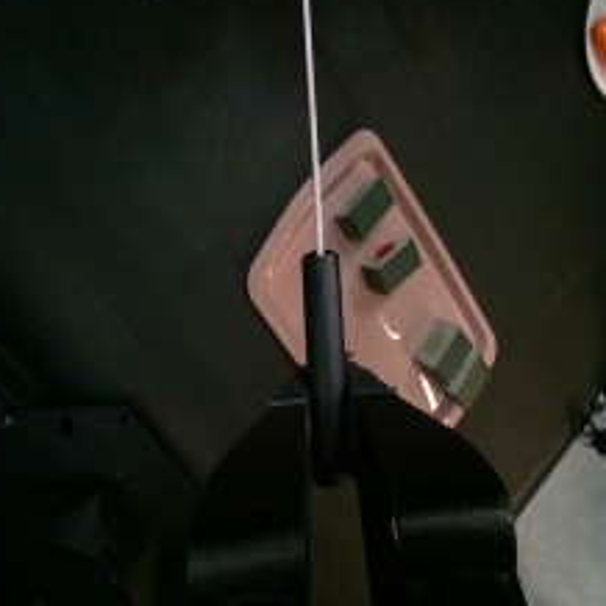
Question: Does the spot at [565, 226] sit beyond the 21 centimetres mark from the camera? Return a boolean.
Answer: true

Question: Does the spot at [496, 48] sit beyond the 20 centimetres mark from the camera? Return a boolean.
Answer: true

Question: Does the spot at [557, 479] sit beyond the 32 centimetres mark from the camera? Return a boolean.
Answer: true

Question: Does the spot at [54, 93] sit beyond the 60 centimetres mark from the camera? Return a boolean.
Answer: false

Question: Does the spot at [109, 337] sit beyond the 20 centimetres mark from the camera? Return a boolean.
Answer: true

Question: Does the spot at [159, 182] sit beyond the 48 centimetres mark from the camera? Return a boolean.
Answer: false

